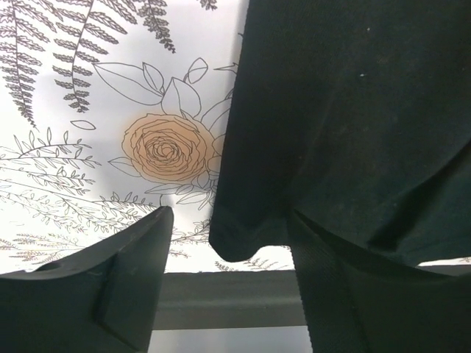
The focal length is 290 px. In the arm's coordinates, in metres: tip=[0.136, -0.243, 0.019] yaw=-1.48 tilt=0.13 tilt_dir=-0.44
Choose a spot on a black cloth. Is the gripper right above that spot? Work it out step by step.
Black cloth: pixel (349, 134)
Going straight down, the gripper lands at: (226, 208)
Offset right in the picture ≈ 0.051 m
Offset up in the picture ≈ 0.048 m
Picture right, in the arm's axes = (cos(yaw), sin(yaw)) = (cos(-1.48), sin(-1.48)) = (0.091, -0.996)
Picture up, in the arm's axes = (-sin(yaw), cos(yaw)) = (0.996, 0.091)
Move = offset right × picture right + offset up × picture up = 0.051 × (0.091, -0.996) + 0.048 × (0.996, 0.091) = (0.052, -0.046) m
Target = tip + move = (0.136, -0.243) + (0.052, -0.046) = (0.188, -0.289) m
Distance to move = √(0.052² + (-0.046)²) = 0.069 m
Lined up (within 0.02 m)? 0.069 ≥ 0.02, so no
